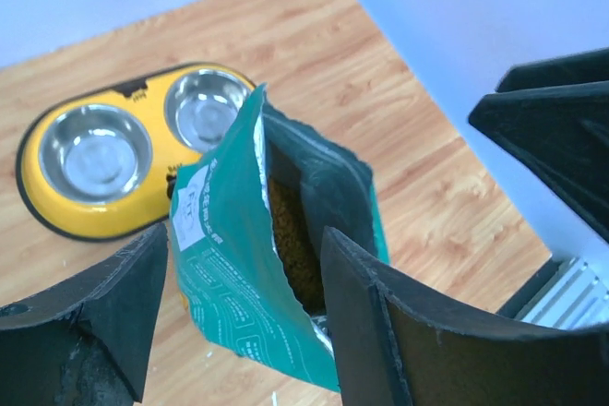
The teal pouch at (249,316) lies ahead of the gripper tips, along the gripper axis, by 3.6 centimeters.
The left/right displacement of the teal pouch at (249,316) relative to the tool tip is 0.3 centimeters to the right.
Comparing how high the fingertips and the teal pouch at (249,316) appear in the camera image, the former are higher.
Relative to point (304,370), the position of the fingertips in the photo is higher.
